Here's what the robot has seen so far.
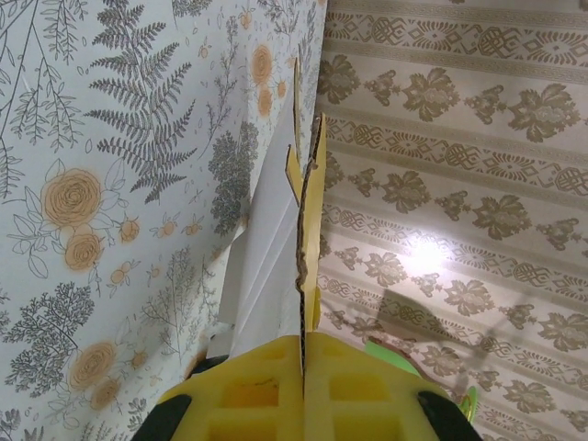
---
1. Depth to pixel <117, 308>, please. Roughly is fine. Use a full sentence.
The estimated depth of pixel <117, 308> from the camera is 12 inches.
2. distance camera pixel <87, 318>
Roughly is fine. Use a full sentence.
The camera sees pixel <87, 318> at a depth of 11 inches.
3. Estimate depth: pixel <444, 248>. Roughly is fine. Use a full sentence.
Pixel <444, 248> has a depth from the camera of 22 inches.
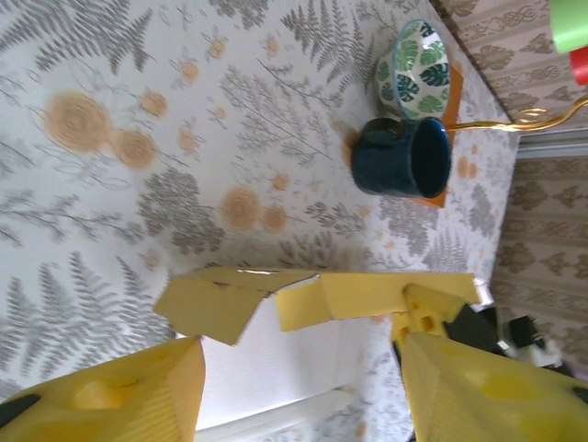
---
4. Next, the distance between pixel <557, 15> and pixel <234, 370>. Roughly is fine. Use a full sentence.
The Euclidean distance from pixel <557, 15> to pixel <234, 370> measures 19 inches.
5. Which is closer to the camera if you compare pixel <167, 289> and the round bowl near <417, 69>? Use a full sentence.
Out of pixel <167, 289> and the round bowl near <417, 69>, closest to the camera is pixel <167, 289>.
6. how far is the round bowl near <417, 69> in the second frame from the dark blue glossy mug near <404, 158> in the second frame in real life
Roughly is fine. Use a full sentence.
The vector from the dark blue glossy mug near <404, 158> in the second frame to the round bowl near <417, 69> in the second frame has a length of 7 inches.
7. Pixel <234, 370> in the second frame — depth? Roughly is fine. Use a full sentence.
The camera sees pixel <234, 370> in the second frame at a depth of 14 inches.
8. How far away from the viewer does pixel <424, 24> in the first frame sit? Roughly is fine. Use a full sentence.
The estimated depth of pixel <424, 24> in the first frame from the camera is 18 inches.
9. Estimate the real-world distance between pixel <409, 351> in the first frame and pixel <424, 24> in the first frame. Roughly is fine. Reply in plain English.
Straight-line distance, pixel <409, 351> in the first frame to pixel <424, 24> in the first frame: 21 inches.
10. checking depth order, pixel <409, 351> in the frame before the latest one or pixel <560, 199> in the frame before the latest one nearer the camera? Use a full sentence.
In the comparison between pixel <409, 351> in the frame before the latest one and pixel <560, 199> in the frame before the latest one, the closer to the camera is pixel <560, 199> in the frame before the latest one.
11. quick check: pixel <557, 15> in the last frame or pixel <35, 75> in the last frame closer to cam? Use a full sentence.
Between pixel <557, 15> in the last frame and pixel <35, 75> in the last frame, the lens is nearest to pixel <35, 75> in the last frame.
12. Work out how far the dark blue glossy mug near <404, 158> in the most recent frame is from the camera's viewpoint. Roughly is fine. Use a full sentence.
The dark blue glossy mug near <404, 158> in the most recent frame is at a depth of 14 inches.
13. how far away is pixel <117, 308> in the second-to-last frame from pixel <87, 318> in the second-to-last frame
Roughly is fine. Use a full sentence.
The vector from pixel <87, 318> in the second-to-last frame to pixel <117, 308> in the second-to-last frame has a length of 1 inch.
